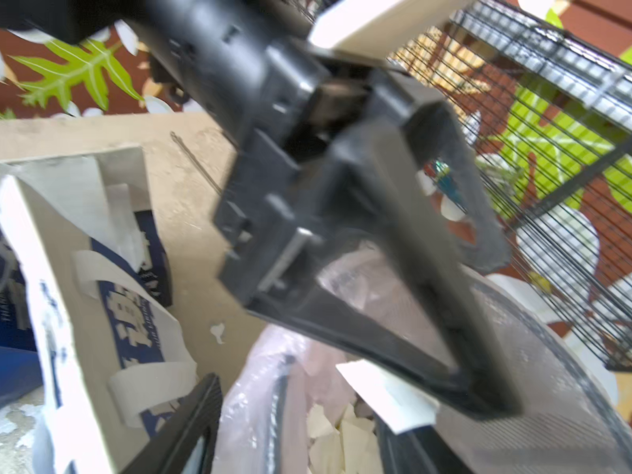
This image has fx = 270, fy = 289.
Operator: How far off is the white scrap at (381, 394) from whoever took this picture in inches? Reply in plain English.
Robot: Maybe 3.5 inches.
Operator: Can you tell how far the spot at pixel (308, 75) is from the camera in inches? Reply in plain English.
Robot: Approximately 2.5 inches.
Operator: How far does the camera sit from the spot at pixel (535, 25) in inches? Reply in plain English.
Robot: About 11.4 inches.
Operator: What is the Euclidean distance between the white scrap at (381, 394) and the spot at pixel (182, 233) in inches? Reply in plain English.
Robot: 18.7 inches or so.
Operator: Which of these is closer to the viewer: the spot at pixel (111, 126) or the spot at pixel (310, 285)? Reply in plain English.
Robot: It looks like the spot at pixel (310, 285) is nearer.
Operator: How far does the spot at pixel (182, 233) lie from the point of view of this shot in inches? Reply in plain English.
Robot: 18.7 inches, roughly.
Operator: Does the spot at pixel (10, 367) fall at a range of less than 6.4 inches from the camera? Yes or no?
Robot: No
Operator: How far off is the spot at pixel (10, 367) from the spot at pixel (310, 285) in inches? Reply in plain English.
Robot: The distance is about 14.4 inches.
